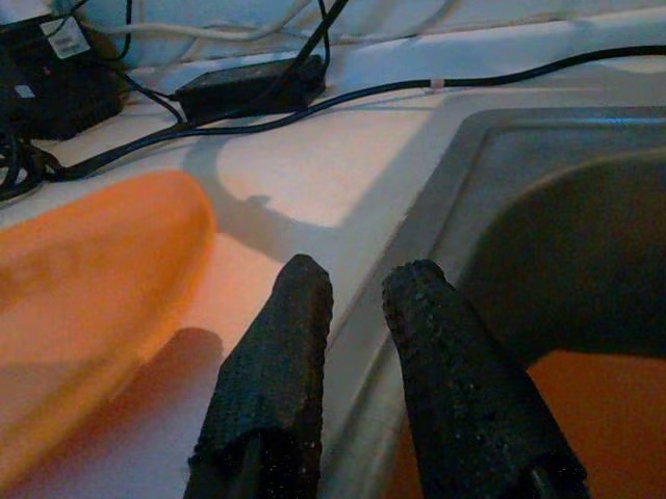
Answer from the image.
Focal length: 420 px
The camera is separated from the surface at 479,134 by 25 cm.
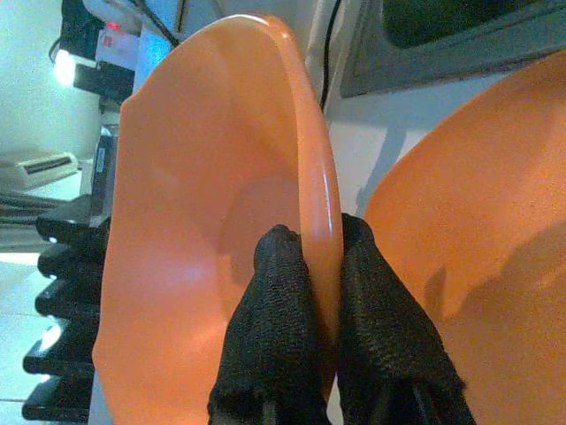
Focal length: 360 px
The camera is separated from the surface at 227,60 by 14 cm.
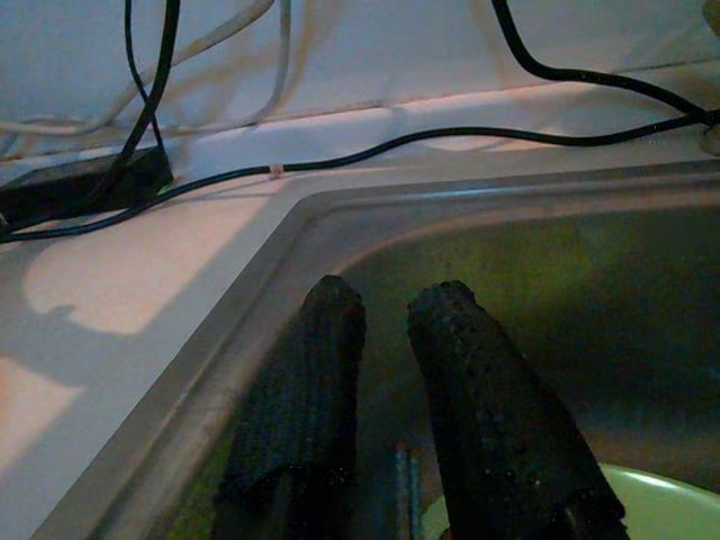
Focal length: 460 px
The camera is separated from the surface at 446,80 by 31 cm.
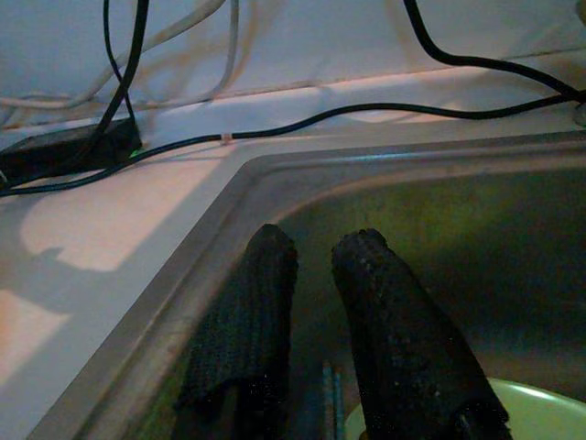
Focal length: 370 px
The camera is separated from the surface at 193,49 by 33 cm.
